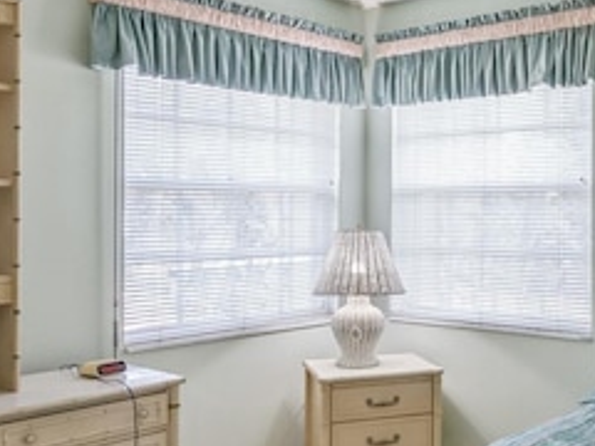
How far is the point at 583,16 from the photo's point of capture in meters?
3.57

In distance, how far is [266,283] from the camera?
4323 mm

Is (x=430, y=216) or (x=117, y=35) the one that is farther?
(x=430, y=216)

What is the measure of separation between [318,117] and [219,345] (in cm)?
132

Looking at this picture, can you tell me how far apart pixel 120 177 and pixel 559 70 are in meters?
1.98

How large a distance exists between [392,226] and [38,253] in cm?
183

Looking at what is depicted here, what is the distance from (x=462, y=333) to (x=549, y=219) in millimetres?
770

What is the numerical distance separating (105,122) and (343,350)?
1.47m

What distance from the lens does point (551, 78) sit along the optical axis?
12.1 feet

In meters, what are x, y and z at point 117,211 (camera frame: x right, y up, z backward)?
(-0.72, 0.05, -3.77)

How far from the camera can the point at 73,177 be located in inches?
144

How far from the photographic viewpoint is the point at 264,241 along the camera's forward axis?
14.2 ft

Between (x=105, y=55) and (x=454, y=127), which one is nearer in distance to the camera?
(x=105, y=55)

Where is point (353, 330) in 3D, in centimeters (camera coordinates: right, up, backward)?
(28, -51, -398)

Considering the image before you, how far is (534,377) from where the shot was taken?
3.88 meters

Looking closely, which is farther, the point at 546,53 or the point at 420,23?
the point at 420,23

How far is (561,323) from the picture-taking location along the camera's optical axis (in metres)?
3.80

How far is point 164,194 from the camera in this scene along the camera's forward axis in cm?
396

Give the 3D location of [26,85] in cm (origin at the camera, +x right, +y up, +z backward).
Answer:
(-101, 54, -355)

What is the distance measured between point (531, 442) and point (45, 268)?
202 centimetres

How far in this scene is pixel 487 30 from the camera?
156 inches
